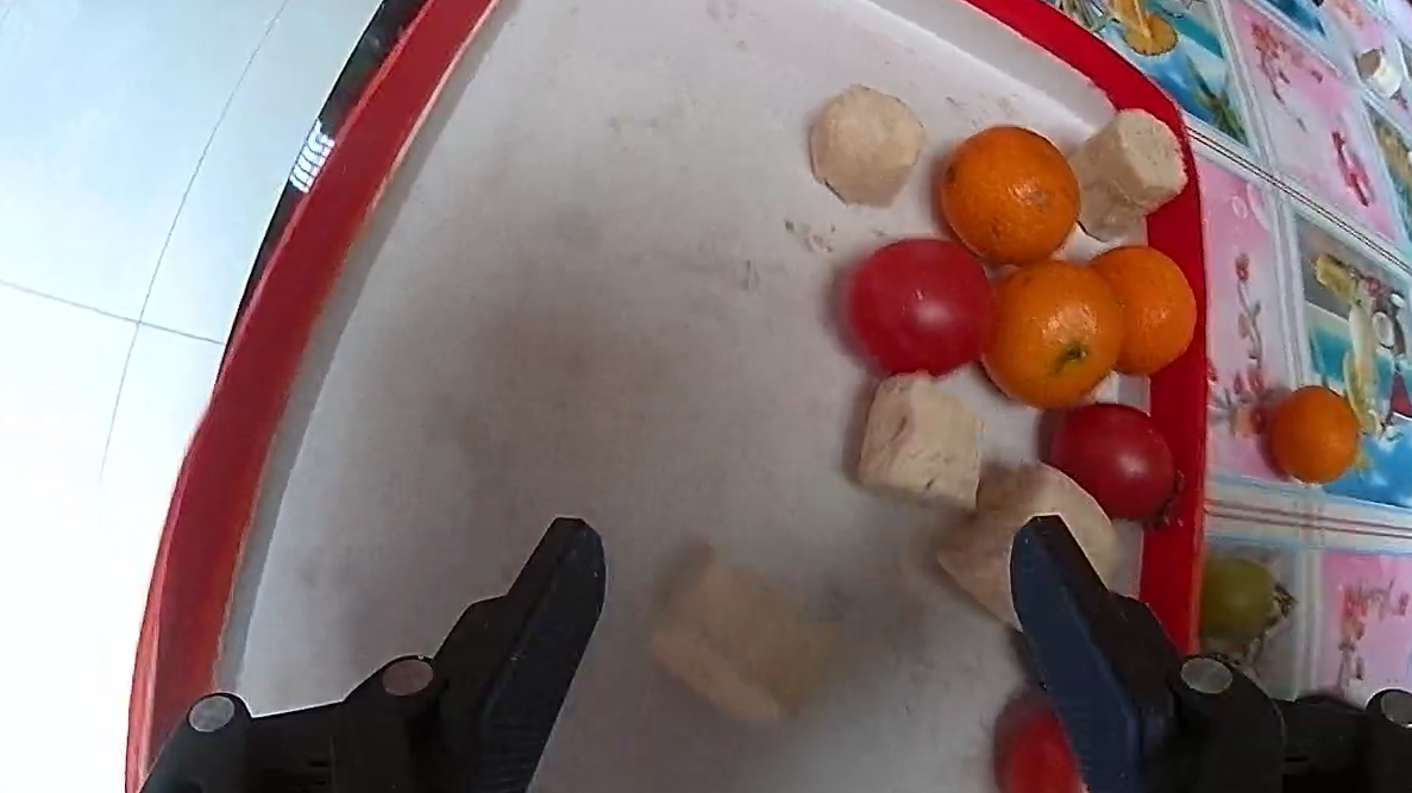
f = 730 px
Question: The beige cut cane chunk at (917, 439) — how wide is it in reality, in centimetres?
Answer: 2.4 cm wide.

Question: Would you say the beige cut cane chunk at (917, 439) or the green fruit is farther from the camera?
Answer: The green fruit.

